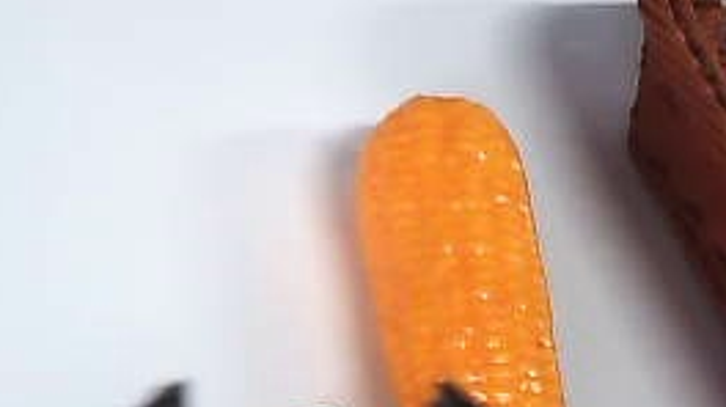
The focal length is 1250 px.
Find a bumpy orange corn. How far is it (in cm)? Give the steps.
Position in the image: (449, 240)
Opposite edges: (374, 311), (544, 279)
Size in the image = √((544 − 374)² + (311 − 279)²) = 173 px
Physical size ≈ 4.6 cm
Distance from the camera = focal length × physical size ÷ size in the image = 1250 × 4.6 ÷ 173 = 33.2 cm
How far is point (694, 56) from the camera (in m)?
0.374
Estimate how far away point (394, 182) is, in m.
0.336
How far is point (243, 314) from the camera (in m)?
0.344
